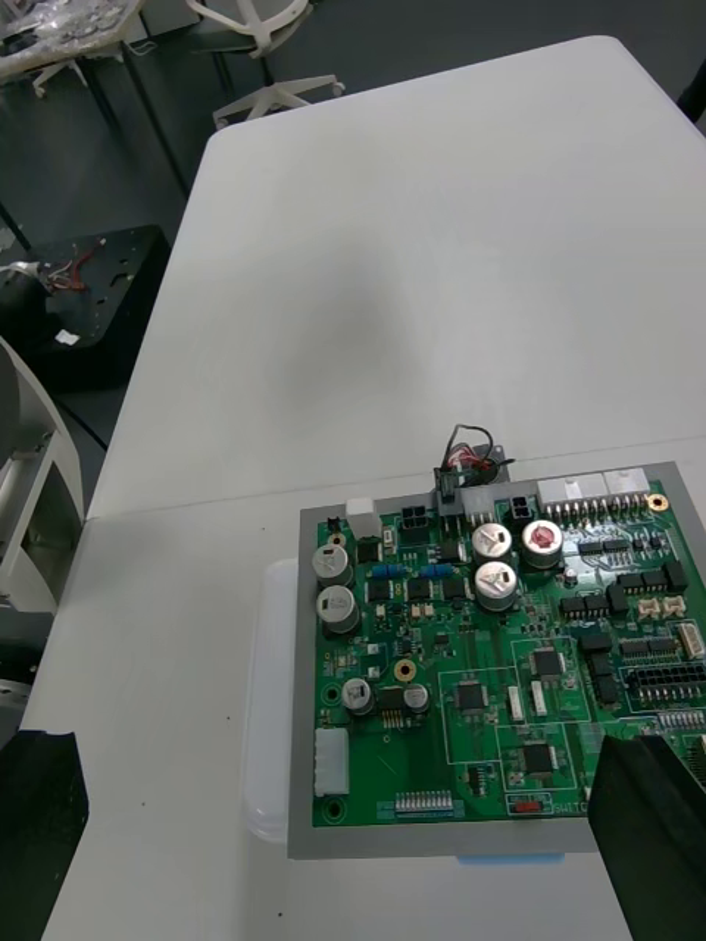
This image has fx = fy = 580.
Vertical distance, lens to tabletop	39.0 centimeters.
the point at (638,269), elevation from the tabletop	0.0 centimeters.
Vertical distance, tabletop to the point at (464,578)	13.9 centimeters.
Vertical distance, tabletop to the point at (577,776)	13.5 centimeters.
